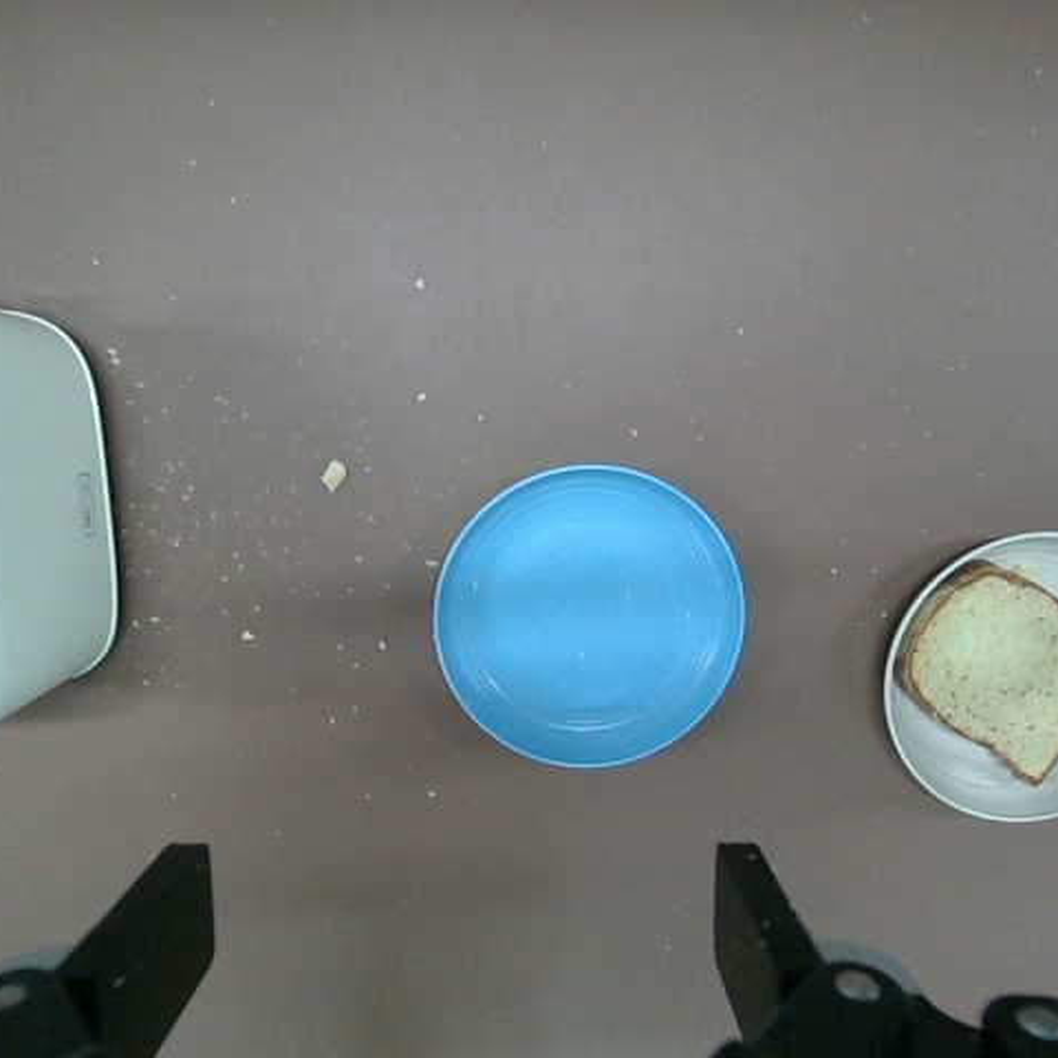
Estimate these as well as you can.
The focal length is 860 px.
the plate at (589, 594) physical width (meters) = 0.20
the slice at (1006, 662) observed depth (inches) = 22
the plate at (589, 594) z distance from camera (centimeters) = 56
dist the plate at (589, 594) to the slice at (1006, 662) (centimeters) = 28
